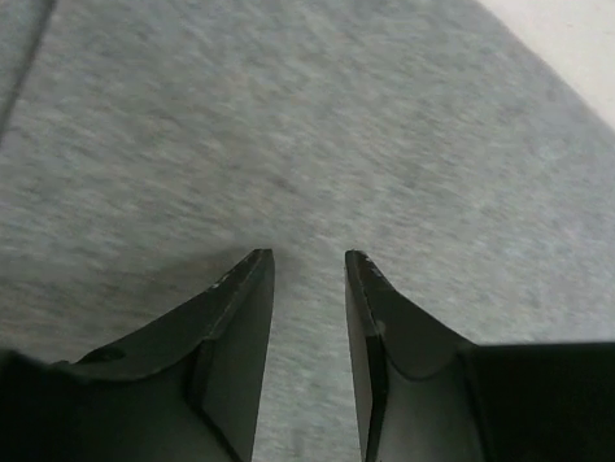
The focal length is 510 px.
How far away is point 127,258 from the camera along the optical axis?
0.15 m

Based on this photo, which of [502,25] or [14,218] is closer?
[14,218]

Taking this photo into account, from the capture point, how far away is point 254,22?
0.16 metres

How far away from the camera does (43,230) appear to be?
0.13 meters

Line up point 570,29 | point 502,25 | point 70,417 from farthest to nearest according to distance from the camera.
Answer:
point 570,29, point 502,25, point 70,417

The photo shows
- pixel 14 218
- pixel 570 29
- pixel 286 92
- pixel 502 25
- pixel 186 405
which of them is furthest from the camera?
pixel 570 29

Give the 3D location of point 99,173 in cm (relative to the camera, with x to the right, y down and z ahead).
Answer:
(-5.7, -1.6, 13.9)

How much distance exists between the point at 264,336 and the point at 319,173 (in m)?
0.07

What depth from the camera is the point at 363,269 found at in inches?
4.83

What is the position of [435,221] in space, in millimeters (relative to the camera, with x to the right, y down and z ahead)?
(54, -4, 211)

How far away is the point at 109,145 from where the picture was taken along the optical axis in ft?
0.46

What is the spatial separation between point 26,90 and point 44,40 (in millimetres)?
14

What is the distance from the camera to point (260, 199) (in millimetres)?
166

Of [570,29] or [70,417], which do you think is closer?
[70,417]

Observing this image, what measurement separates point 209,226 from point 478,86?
134mm

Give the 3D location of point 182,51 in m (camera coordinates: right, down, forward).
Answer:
(-0.037, -0.053, 0.147)

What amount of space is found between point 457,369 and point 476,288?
0.670 feet

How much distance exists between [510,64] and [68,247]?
0.20 metres

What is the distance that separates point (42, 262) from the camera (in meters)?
0.14

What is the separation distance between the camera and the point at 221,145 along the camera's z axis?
0.16 metres

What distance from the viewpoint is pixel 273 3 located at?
160 millimetres

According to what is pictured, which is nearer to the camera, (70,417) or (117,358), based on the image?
(70,417)

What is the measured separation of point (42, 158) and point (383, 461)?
11.4 cm
